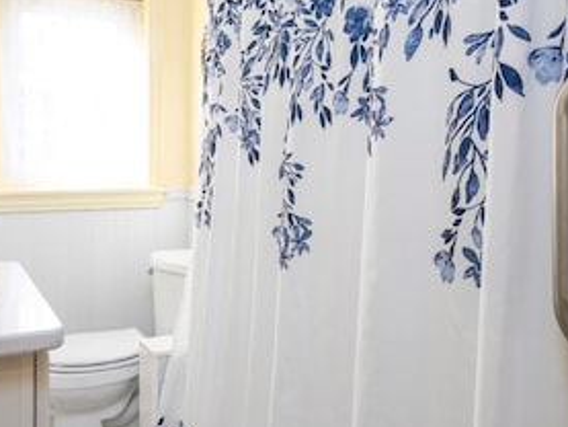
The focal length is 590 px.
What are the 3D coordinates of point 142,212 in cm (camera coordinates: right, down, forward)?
(-67, -1, 272)

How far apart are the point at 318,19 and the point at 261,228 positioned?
51cm

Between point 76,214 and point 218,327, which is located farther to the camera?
point 76,214

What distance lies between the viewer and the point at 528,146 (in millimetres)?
858

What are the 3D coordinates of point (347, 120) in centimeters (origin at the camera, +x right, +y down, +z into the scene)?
(13, -19, 121)

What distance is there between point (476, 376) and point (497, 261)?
186 mm

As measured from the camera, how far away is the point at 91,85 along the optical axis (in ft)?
8.53

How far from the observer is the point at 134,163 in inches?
108

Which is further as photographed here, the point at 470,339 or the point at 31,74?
the point at 31,74

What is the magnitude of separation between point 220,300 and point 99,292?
1202mm

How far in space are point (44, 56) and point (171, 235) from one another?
1.00 metres

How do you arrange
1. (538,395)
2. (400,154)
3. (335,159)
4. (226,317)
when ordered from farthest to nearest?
(226,317) > (335,159) > (400,154) > (538,395)

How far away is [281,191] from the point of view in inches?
54.0

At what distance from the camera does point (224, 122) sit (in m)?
1.65

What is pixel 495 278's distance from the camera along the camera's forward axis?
2.86 feet

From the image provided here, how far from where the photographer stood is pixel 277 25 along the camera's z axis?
4.56 ft

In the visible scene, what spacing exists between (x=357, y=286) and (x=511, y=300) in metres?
0.38

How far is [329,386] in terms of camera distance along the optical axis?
49.6 inches

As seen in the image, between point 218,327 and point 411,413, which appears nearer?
point 411,413

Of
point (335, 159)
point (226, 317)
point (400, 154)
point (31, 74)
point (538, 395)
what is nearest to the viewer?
point (538, 395)

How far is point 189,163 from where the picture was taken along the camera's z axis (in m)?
2.80

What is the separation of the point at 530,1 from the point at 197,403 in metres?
1.31

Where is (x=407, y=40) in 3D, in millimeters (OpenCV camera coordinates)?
(209, -302, 1019)
